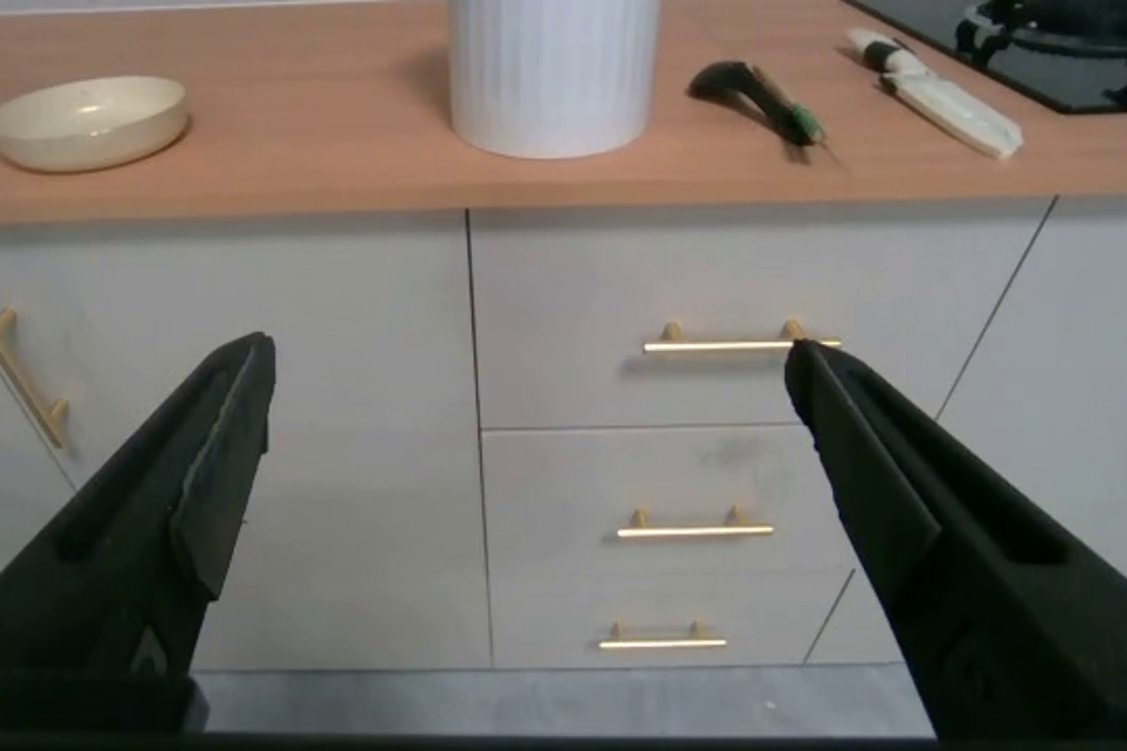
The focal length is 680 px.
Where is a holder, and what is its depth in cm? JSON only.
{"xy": [554, 76], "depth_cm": 42.5}
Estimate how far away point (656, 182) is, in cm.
43.6
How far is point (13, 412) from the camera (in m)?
0.589
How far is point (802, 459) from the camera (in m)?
0.621
